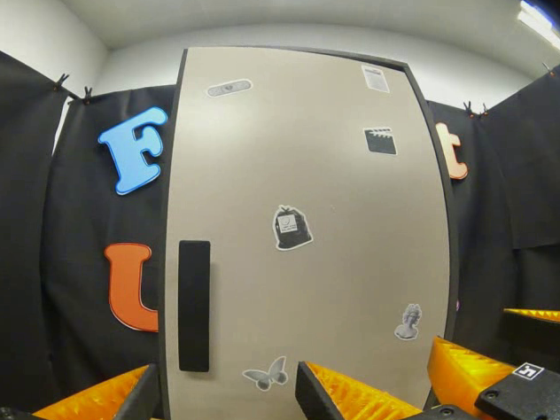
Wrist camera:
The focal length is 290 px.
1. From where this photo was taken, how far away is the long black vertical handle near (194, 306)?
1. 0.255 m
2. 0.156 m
1. 0.255 m
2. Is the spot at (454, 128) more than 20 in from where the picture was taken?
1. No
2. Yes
2. Yes
